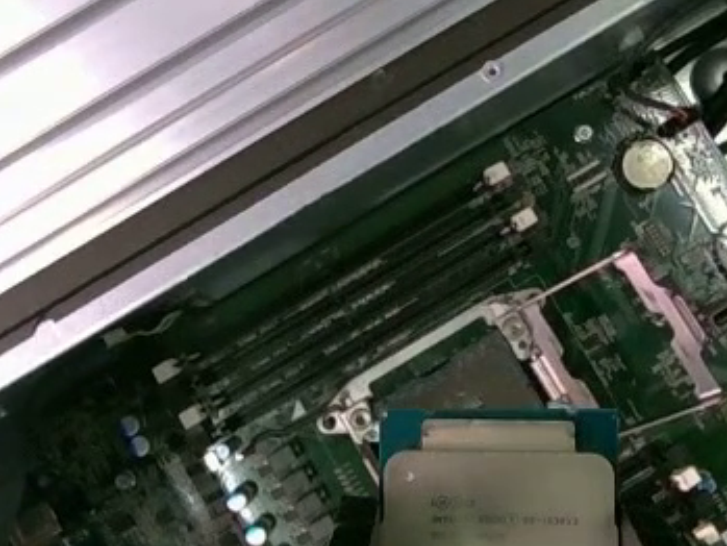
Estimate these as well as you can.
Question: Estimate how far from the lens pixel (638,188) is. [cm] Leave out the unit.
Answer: 31.7

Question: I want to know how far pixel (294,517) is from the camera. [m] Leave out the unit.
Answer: 0.336

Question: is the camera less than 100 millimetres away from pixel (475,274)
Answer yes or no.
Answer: No.

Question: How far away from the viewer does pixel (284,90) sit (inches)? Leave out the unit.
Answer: 14.1

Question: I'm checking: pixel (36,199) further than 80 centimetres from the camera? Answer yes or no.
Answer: No.

